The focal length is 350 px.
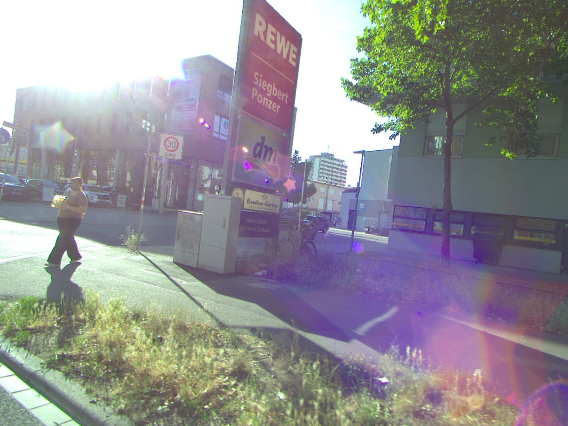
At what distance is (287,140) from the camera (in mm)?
9669

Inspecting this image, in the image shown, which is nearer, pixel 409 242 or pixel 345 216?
pixel 409 242

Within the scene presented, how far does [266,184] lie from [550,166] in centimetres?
1450

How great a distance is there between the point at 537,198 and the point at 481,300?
517 inches

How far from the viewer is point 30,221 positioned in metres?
14.6

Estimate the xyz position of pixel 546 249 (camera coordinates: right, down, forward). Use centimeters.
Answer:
(1214, 163, 1554)

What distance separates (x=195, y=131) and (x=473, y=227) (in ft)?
72.2

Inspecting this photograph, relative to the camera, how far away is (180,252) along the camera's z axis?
309 inches

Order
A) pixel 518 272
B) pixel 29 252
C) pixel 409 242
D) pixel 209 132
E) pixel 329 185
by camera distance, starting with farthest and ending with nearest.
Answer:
pixel 329 185 > pixel 209 132 > pixel 409 242 > pixel 518 272 > pixel 29 252

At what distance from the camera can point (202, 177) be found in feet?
120

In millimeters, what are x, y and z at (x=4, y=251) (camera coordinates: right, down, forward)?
(-5921, 793, 7908)

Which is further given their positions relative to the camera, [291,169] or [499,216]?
[291,169]

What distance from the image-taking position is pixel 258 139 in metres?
8.65

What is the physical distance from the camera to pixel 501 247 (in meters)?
15.9

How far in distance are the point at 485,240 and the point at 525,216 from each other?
2.30 meters

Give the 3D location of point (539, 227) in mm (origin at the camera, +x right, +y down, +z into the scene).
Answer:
(12032, 635, 15848)

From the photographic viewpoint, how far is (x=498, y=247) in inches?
621

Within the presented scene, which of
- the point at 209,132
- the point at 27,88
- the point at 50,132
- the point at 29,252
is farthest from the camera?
the point at 27,88

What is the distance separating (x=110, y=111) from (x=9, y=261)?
3393cm

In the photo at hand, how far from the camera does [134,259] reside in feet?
26.4

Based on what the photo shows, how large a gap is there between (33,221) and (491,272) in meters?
18.5

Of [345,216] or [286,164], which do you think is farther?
[345,216]

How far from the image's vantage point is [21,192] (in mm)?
24447
